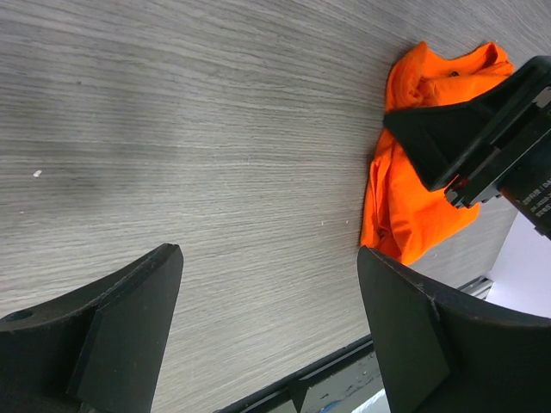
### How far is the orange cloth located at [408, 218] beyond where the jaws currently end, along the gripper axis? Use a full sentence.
Along the tool axis, the orange cloth located at [408, 218] sits beyond the tool tip by 11.1 centimetres.

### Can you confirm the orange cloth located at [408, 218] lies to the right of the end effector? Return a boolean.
True

